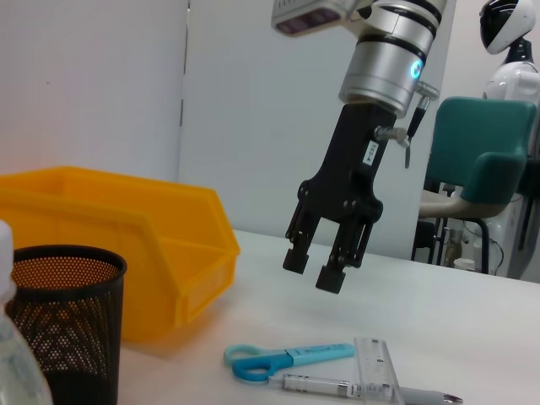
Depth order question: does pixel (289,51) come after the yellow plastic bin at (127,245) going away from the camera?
yes
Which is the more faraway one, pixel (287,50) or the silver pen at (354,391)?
Of pixel (287,50) and the silver pen at (354,391), the camera is farther from pixel (287,50).
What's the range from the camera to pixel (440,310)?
The z-distance from the camera to pixel (440,310) is 602 mm.
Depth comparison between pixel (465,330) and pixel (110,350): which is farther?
Between pixel (465,330) and pixel (110,350), the more distant from the lens is pixel (465,330).
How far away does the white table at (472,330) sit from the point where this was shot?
The estimated depth of the white table at (472,330) from the camera is 557 mm.
